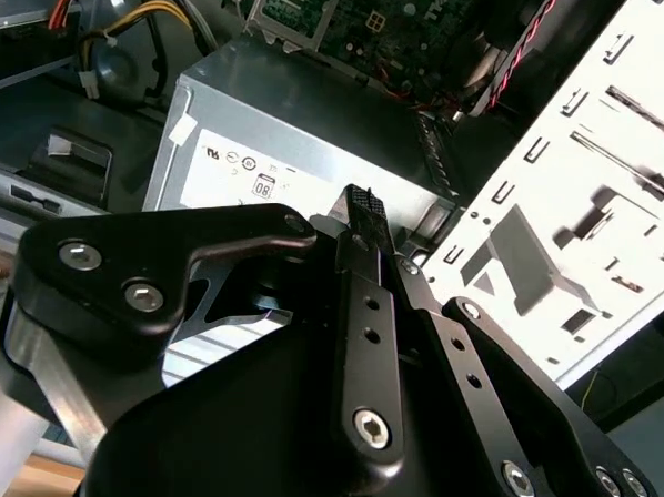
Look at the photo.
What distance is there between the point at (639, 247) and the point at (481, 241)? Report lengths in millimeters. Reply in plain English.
distance from the point at (639, 247) to the point at (481, 241) is roughly 287 millimetres
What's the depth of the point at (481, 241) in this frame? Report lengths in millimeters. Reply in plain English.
Relative to the camera, the point at (481, 241) sits at a depth of 206 millimetres.
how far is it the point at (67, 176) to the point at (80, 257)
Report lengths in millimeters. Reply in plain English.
In the real scene, the point at (67, 176) and the point at (80, 257) are separated by 170 millimetres, point to point.
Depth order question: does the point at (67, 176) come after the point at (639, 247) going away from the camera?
nope
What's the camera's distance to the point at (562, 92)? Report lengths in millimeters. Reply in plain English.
In this image, the depth of the point at (562, 92) is roughly 167 millimetres.
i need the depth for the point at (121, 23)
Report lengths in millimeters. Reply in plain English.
In this image, the depth of the point at (121, 23) is roughly 255 millimetres.
